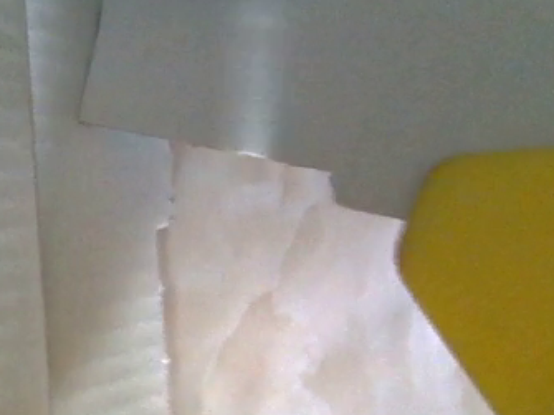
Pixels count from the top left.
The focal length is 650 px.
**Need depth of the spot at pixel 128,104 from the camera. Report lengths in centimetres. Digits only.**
9.4

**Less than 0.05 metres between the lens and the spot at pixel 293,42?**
No.

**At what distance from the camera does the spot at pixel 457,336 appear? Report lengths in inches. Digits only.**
2.6

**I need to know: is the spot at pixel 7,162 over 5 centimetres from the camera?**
Yes.

